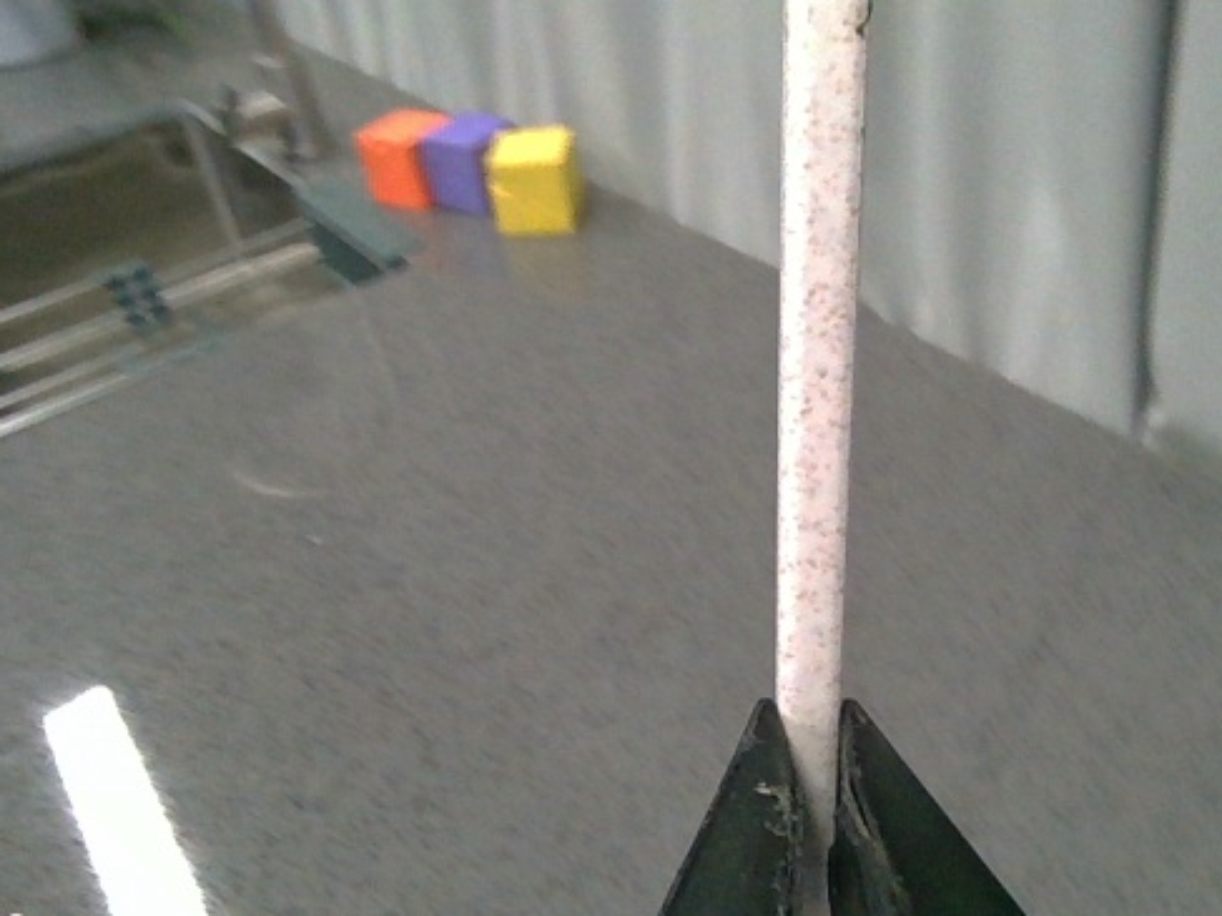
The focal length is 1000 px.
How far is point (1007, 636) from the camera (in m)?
0.459
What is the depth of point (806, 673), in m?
0.091
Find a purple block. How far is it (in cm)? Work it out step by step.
Position in the image: (455, 154)
Edges: (447, 206), (473, 114)
Apparent size = √((473 − 447)² + (206 − 114)²) = 96 px
Real size ≈ 8.1 cm
Distance = focal length × real size ÷ apparent size = 1000 × 8.1 ÷ 96 = 84.4 cm
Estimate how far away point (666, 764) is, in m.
0.423
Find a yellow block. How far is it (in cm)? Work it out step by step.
Position in the image: (533, 174)
Edges: (529, 128), (540, 232)
Apparent size = √((540 − 529)² + (232 − 128)²) = 105 px
Real size ≈ 8.6 cm
Distance = focal length × real size ÷ apparent size = 1000 × 8.6 ÷ 105 = 81.9 cm
